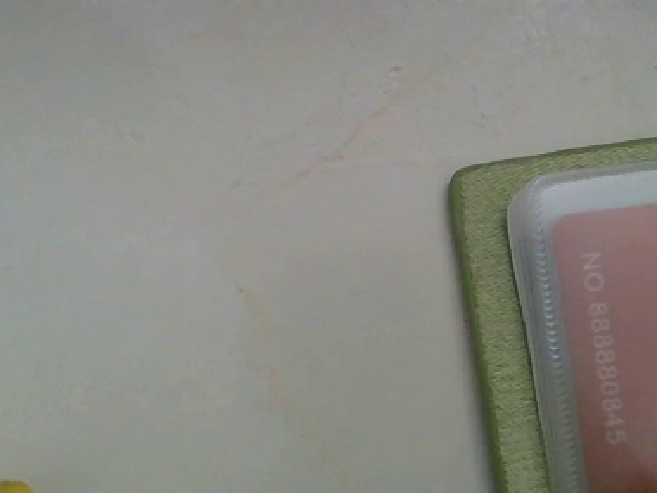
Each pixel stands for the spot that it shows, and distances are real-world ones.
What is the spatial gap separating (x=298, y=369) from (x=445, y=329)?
0.024 metres

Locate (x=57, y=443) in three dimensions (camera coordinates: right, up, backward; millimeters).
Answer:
(-42, -31, -106)

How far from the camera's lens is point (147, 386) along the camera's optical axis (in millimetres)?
107

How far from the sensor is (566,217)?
3.93 inches

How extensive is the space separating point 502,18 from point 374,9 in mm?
21

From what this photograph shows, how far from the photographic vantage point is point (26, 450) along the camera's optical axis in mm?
106

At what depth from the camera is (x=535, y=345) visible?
0.101 metres

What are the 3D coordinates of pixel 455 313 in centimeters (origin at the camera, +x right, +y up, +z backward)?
(2.0, -1.1, -10.7)

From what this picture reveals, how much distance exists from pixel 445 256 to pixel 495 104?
27 mm

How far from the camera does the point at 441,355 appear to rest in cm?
10.7

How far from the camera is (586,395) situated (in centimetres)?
9.7

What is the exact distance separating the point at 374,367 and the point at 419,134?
0.126 ft

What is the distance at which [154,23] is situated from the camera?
11.3 centimetres

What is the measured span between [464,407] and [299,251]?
0.117ft

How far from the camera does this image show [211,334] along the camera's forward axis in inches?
4.24

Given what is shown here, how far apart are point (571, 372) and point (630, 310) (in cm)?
1.2

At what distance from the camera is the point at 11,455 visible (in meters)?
0.106

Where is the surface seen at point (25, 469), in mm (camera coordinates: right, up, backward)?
(-47, -35, -106)
